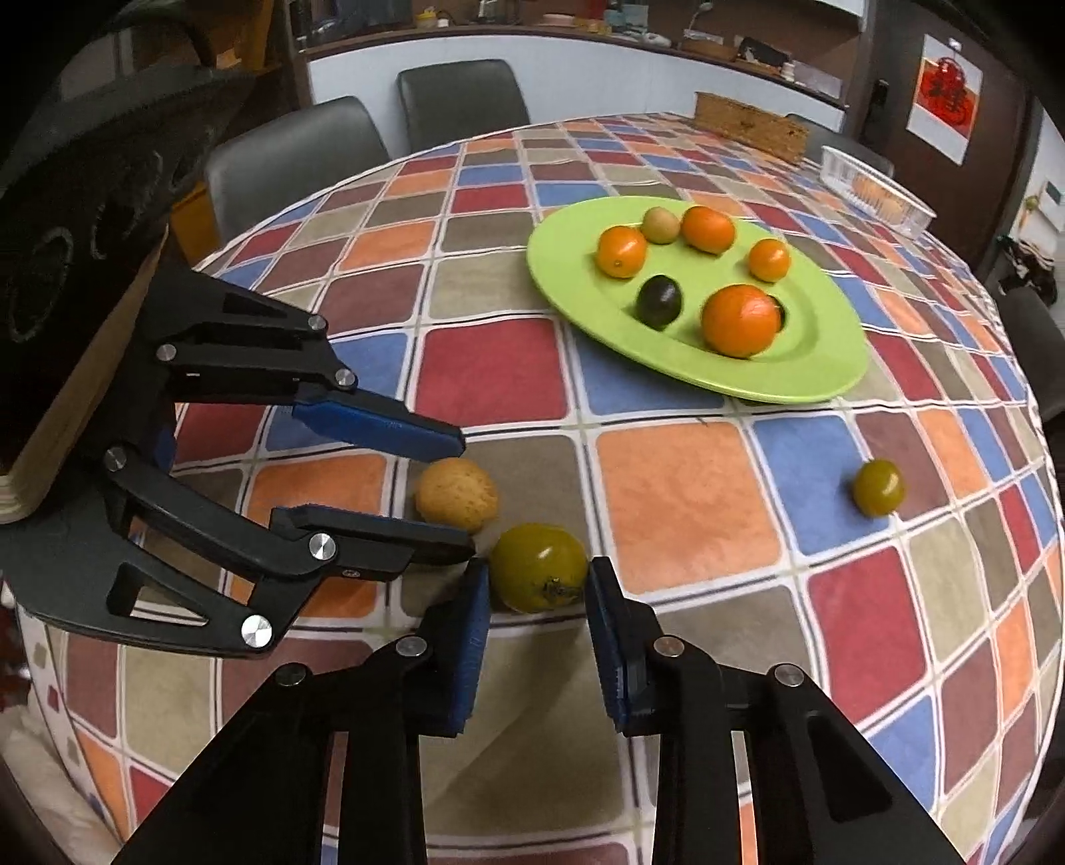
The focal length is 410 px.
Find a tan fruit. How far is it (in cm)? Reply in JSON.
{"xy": [456, 494], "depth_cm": 13.0}
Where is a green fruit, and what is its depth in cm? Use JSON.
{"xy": [538, 565], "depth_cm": 10.8}
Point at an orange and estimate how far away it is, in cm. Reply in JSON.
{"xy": [741, 317], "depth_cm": 16.5}
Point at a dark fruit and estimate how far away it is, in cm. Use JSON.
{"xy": [659, 301], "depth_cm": 18.4}
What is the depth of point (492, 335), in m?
0.20
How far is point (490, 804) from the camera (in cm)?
9.3
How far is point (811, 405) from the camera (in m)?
0.18
